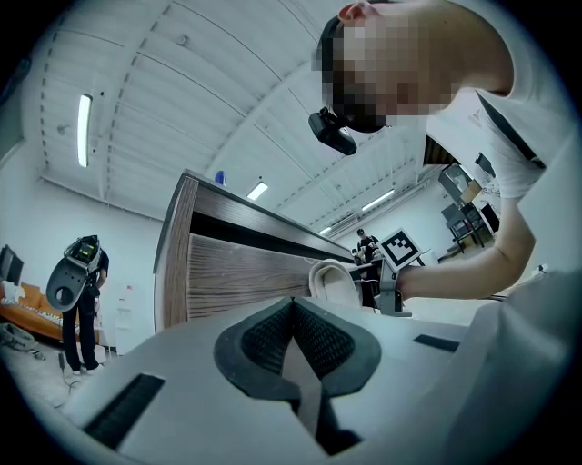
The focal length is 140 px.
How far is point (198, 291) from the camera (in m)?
0.11
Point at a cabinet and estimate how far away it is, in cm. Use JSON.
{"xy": [236, 277], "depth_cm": 15.2}
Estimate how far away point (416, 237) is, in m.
3.85
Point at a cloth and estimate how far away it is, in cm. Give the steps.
Position in the image: (332, 281)
Endpoints: (308, 276), (354, 285)
Apparent size = sqrt((354 - 308)^2 + (285 - 276)^2) = 47 px
True size ≈ 8.9 cm
Distance from the camera = focal length * true size / apparent size = 140 * 8.9 / 47 = 26.5 cm
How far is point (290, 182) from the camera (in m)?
3.09
